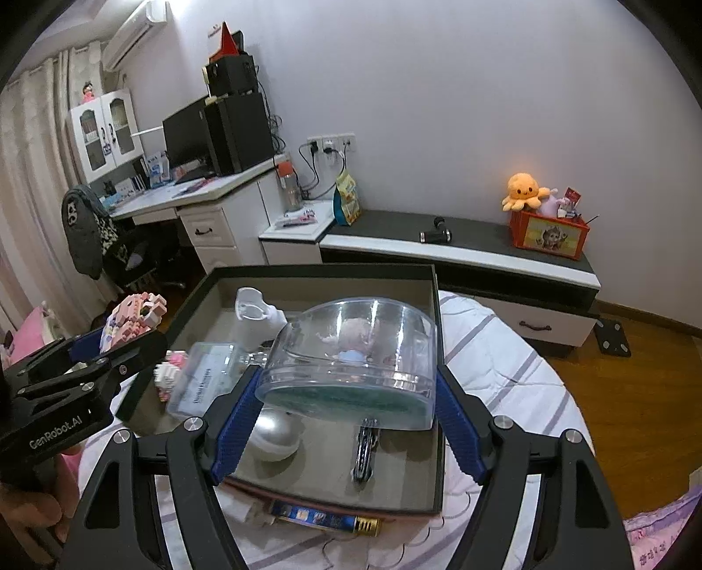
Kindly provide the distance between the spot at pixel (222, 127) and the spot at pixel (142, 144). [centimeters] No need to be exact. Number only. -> 144
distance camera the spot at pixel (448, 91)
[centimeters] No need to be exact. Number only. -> 79
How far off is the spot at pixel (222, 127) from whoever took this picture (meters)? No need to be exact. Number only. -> 0.89
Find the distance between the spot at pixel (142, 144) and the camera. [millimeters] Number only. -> 1491
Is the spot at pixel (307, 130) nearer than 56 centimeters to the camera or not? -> no
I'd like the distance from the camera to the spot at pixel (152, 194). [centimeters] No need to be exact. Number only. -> 138
